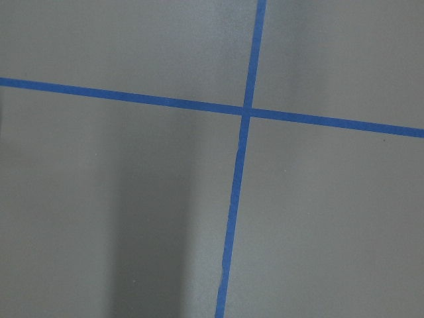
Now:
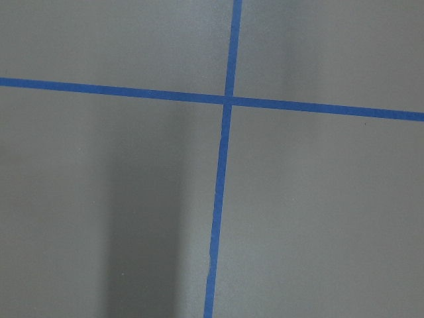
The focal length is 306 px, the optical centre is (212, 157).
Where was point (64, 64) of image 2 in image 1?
[84, 69]
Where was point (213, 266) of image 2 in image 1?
[225, 277]
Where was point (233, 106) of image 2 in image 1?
[251, 118]
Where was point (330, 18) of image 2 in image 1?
[352, 33]
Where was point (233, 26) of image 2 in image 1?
[254, 38]
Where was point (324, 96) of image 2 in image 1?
[343, 111]
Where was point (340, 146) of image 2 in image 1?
[357, 161]
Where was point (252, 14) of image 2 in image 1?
[274, 26]
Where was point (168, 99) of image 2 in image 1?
[186, 107]
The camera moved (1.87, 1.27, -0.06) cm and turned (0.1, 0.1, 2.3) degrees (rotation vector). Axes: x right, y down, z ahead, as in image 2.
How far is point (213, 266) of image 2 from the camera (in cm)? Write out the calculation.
Same point in image 1: (225, 277)
Lens distortion: small
Corrected for the turn = (225, 277) rotated by (-0.1, -0.1, -2.3) degrees = (229, 277)
Disparity in x = 229 - 213 = 16 px
Pixels from centre = 229 - 212 = 17 px
Depth = (focal length * move right - pixels from centre * move ahead) / disparity = (306 * 1.87 - 17 * (-0.06)) / 16 = (572.22 - (-1.02)) / 16 = 573.24 / 16 = 35.8 cm
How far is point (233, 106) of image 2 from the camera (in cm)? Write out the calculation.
Same point in image 1: (251, 118)
Lens distortion: small
Corrected for the turn = (251, 118) rotated by (-0.1, -0.1, -2.3) degrees = (249, 117)
Disparity in x = 249 - 233 = 16 px
Pixels from centre = 249 - 212 = 37 px
Depth = (focal length * move right - pixels from centre * move ahead) / disparity = (306 * 1.87 - 37 * (-0.06)) / 16 = (572.22 - (-2.22)) / 16 = 574.44 / 16 = 35.9 cm
